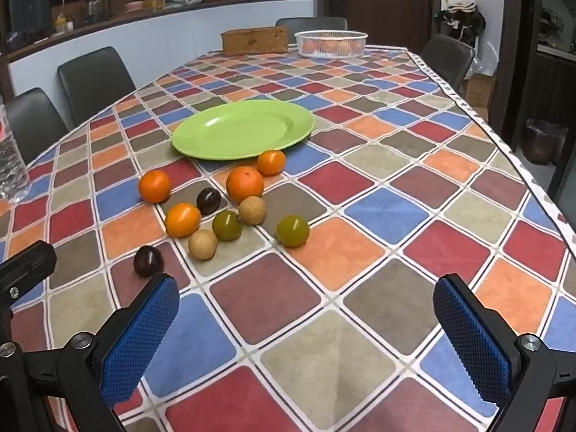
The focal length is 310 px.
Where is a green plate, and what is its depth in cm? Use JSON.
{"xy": [230, 132], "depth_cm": 47.3}
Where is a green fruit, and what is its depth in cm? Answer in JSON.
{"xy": [292, 230], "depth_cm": 26.5}
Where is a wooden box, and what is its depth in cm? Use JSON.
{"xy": [272, 38], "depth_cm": 107.8}
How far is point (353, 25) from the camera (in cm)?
233.0
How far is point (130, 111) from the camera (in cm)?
63.3
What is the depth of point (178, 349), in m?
0.184
